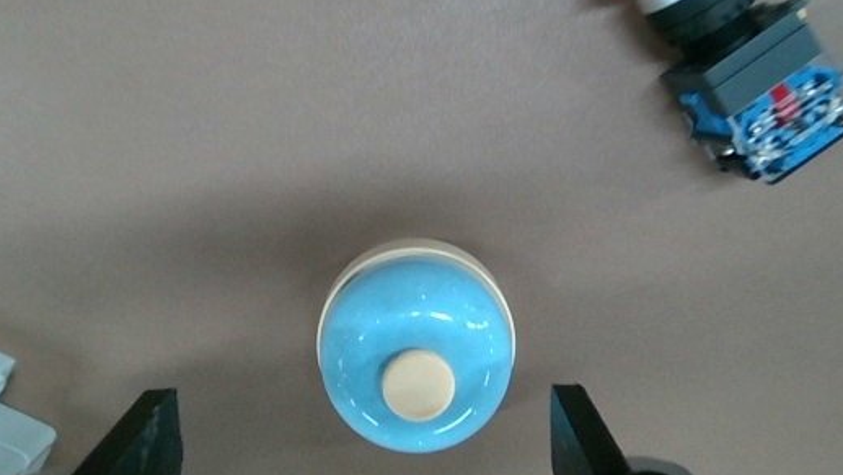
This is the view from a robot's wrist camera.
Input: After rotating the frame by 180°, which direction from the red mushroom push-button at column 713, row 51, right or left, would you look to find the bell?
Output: right
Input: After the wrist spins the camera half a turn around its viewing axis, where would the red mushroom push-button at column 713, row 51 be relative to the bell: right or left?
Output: left
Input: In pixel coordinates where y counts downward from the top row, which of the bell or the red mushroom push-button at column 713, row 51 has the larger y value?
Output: the bell
